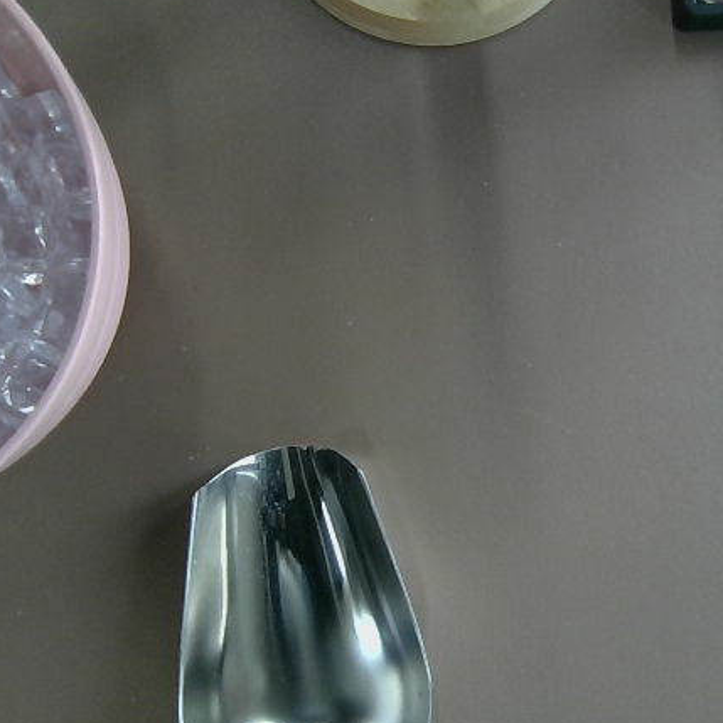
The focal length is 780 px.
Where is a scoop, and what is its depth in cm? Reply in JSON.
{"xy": [305, 674], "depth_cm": 30.8}
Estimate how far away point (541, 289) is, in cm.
33.7
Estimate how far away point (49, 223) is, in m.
0.282
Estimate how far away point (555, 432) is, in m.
0.338
